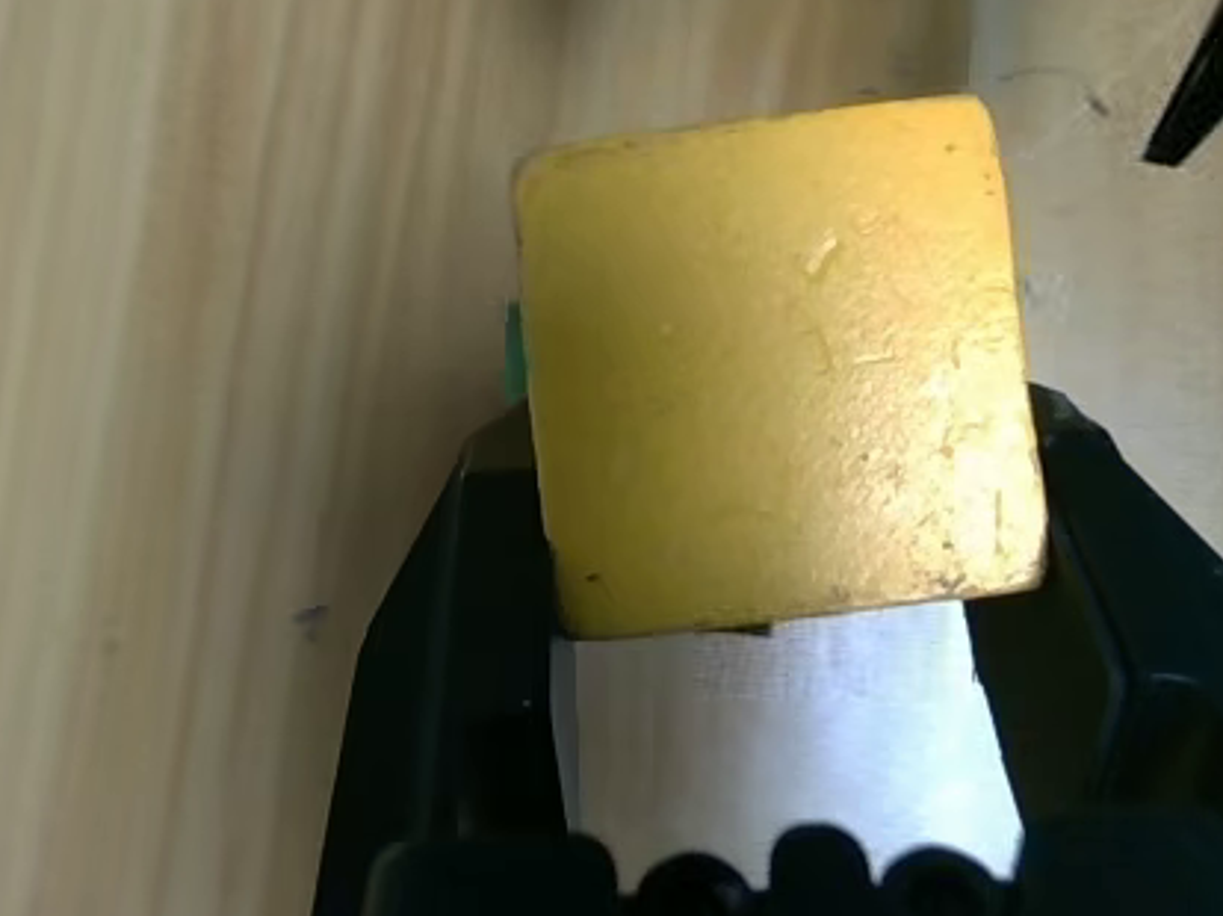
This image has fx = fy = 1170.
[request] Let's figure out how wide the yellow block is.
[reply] 0.040 m
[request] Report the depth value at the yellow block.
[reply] 0.097 m
